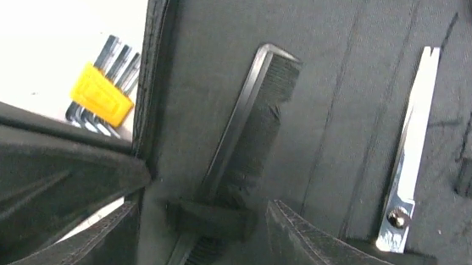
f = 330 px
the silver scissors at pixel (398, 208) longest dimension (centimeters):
9
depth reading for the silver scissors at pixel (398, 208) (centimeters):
15
